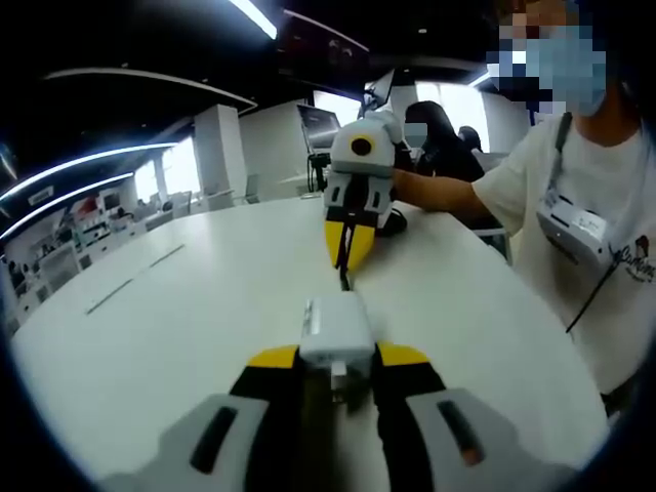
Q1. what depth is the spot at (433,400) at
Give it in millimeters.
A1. The spot at (433,400) sits 56 millimeters from the camera.

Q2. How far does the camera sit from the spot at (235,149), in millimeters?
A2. From the lens, the spot at (235,149) is about 3891 millimeters away.

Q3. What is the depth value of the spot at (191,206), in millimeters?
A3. From the lens, the spot at (191,206) is about 2631 millimeters away.

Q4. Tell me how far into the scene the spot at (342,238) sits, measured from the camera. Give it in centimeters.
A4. The spot at (342,238) sits 22.9 centimeters from the camera.

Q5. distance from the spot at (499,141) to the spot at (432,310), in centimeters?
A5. Going straight from the spot at (499,141) to the spot at (432,310) covers 570.1 centimeters.

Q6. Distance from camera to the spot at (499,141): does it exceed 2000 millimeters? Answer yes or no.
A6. yes

